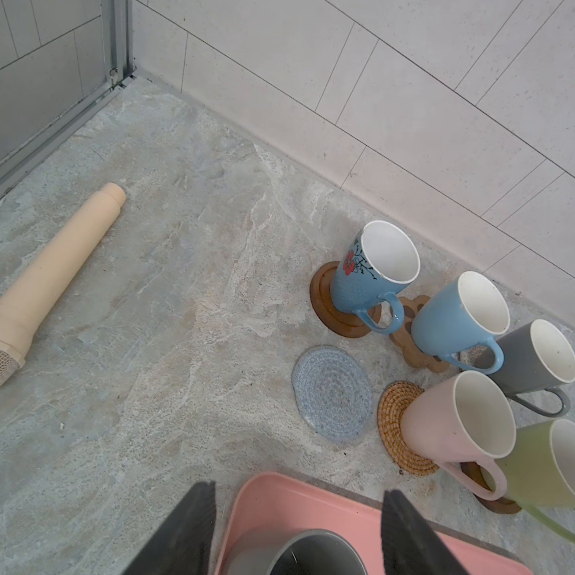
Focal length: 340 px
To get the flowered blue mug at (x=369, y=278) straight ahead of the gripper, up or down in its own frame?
Down
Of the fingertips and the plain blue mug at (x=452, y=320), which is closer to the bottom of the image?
The fingertips
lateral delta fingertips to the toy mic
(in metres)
Left 0.230 m
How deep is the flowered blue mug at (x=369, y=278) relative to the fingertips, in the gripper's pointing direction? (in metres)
0.288 m
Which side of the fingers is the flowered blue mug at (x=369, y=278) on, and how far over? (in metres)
Right 0.085 m
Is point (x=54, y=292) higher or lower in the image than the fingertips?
Higher
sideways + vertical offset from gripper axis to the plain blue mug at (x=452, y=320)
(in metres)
Right 0.197 m and down 0.116 m
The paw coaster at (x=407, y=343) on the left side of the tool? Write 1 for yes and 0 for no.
0
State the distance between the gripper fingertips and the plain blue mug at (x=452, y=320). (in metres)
0.381 m
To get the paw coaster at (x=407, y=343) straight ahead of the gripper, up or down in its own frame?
Down
